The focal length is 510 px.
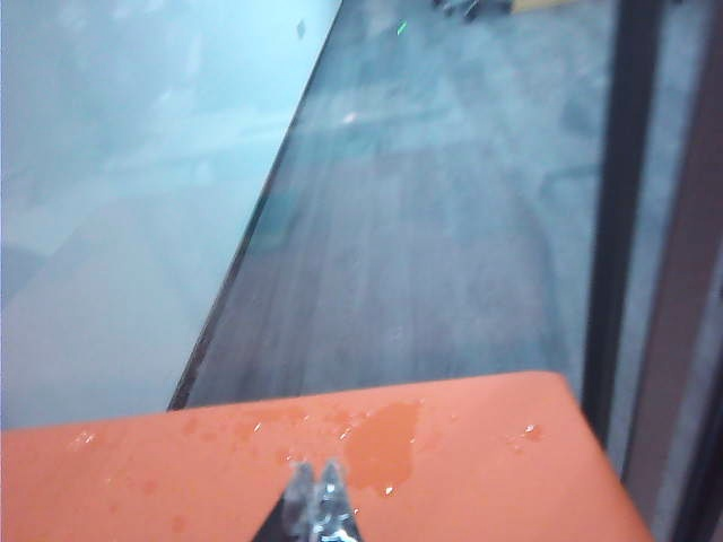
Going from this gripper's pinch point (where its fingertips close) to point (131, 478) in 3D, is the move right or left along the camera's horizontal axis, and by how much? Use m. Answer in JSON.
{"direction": "left", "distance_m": 0.200}

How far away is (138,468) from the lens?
465 mm

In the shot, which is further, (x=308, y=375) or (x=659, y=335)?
(x=308, y=375)

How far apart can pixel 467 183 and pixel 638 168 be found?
1777 mm

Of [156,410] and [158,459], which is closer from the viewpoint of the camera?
[158,459]

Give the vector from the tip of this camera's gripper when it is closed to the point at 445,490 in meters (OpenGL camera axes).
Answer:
(0.068, -0.131, -0.296)

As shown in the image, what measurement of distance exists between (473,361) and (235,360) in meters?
0.721

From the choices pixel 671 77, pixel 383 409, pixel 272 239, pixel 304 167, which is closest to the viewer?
pixel 671 77

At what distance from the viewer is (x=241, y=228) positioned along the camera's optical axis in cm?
206.5

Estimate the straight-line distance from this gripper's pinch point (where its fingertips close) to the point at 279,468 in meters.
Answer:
0.370

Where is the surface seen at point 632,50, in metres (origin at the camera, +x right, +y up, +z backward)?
(0.189, 0.157, -0.369)

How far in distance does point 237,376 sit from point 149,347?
282 mm

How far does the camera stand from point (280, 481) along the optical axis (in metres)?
0.426

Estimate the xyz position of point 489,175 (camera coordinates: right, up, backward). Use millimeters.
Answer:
(514, 397, -2172)

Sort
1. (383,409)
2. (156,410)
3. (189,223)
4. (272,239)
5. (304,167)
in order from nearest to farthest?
(383,409), (156,410), (189,223), (272,239), (304,167)

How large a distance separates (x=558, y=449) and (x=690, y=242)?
0.593 ft

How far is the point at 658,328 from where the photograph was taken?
381mm

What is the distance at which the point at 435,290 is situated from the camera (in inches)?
65.20

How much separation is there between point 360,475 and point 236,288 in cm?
154.8

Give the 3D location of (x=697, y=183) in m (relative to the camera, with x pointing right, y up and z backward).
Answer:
(0.201, 0.052, -0.314)

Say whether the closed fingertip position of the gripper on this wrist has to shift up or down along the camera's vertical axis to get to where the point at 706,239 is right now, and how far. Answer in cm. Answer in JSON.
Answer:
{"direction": "up", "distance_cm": 5.6}

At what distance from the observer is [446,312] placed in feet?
5.145

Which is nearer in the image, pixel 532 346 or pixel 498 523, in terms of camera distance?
pixel 498 523

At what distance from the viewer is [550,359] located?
4.430ft

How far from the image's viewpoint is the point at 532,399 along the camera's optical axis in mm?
440

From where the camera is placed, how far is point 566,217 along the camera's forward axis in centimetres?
182.9

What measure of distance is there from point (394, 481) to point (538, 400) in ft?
0.458
